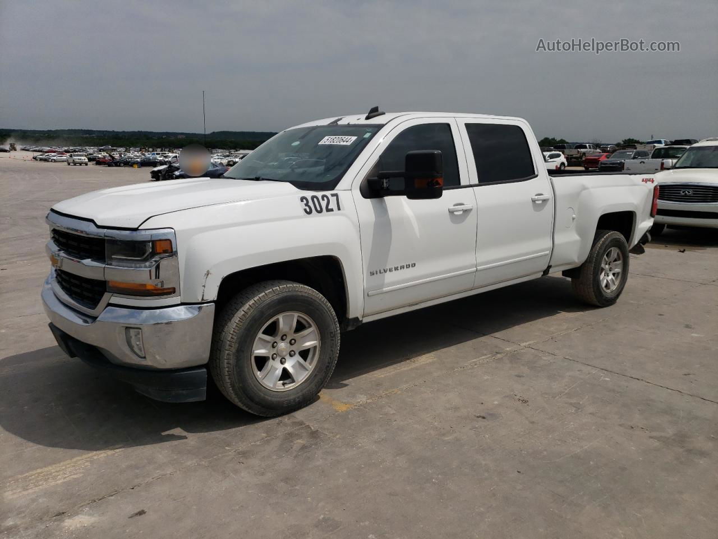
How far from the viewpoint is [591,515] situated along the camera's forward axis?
115 inches

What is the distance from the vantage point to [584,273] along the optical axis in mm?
6398

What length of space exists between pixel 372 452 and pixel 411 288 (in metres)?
1.46

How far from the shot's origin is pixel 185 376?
3.55 m

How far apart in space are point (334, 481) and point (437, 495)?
54 centimetres

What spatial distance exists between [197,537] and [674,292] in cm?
653

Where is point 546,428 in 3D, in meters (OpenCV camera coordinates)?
(1.17, 0.99, 3.81)

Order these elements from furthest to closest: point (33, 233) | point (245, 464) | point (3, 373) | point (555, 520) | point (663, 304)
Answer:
point (33, 233) > point (663, 304) > point (3, 373) > point (245, 464) > point (555, 520)

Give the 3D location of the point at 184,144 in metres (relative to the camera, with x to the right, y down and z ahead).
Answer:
(-1.72, -1.23, 5.99)

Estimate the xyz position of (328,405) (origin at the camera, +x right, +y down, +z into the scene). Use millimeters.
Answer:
(-206, 931, 4188)

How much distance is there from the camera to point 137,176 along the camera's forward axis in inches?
1779

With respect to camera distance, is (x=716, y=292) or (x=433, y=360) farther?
(x=716, y=292)

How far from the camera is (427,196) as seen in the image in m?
4.11

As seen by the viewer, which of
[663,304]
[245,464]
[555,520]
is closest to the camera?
[555,520]

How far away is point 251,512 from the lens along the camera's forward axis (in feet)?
9.66

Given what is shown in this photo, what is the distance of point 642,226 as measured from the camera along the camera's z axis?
23.0ft

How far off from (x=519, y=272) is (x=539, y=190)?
79cm

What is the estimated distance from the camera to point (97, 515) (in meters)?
2.93

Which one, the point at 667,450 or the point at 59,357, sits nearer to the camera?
the point at 667,450

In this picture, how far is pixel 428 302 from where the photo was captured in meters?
4.83

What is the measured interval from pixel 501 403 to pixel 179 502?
2.20 meters

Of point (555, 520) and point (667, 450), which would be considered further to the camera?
point (667, 450)

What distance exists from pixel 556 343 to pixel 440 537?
10.1 ft
